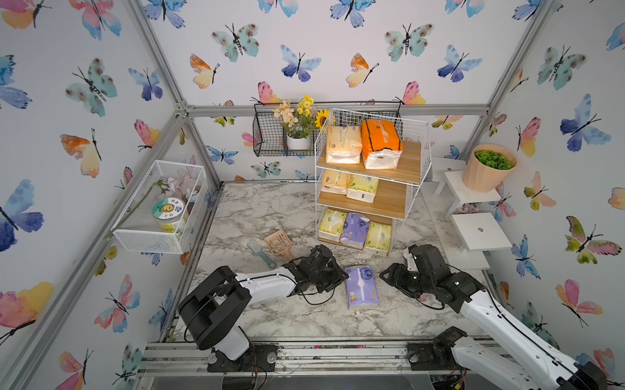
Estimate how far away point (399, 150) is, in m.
0.65
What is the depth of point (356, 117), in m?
0.78
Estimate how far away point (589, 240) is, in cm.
60.6
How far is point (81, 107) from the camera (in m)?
0.60
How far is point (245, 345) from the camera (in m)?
0.63
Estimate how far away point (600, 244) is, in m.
0.58
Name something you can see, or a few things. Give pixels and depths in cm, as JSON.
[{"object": "yellow green tissue pack", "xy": [359, 188], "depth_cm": 79.8}, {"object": "orange tissue pack", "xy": [381, 146], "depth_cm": 65.3}, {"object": "pink pot green plant", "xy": [488, 167], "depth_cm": 78.8}, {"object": "purple tissue pack bottom", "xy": [355, 232], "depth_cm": 98.3}, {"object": "round green lidded jar", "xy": [167, 212], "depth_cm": 65.9}, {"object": "artificial pink rose stem", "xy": [169, 185], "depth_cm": 76.6}]
